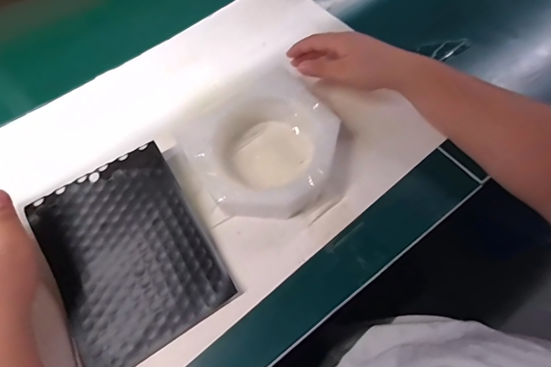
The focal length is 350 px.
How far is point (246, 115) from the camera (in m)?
0.338
